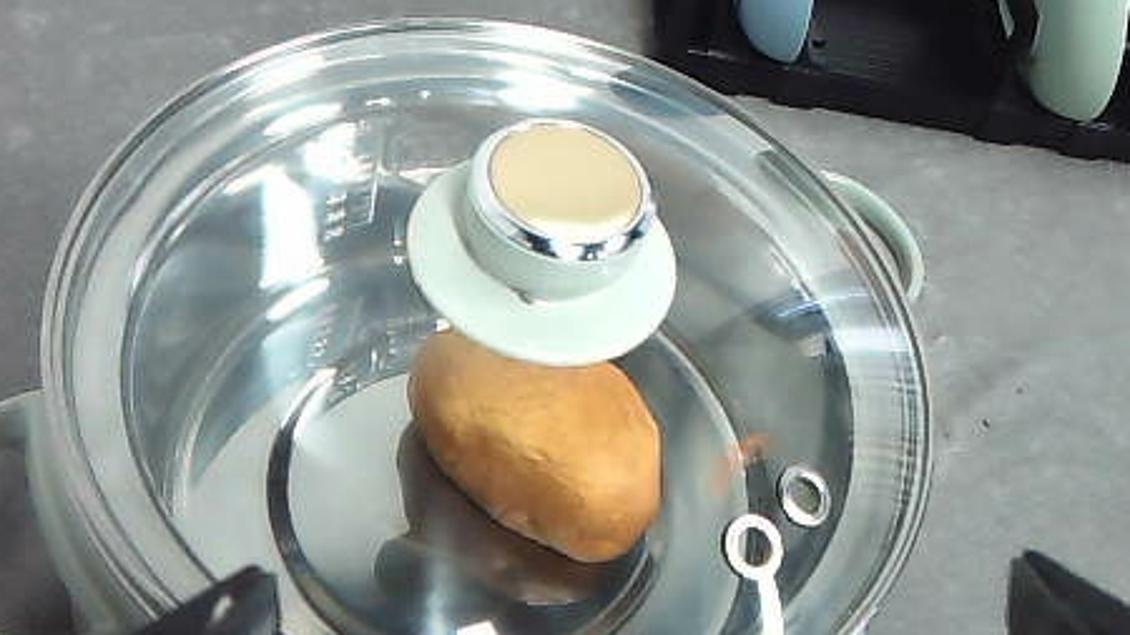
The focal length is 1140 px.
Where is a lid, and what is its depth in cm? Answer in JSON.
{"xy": [252, 289], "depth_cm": 36.7}
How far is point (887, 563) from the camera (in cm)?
31.1
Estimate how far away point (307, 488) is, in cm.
38.3
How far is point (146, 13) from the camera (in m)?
0.55
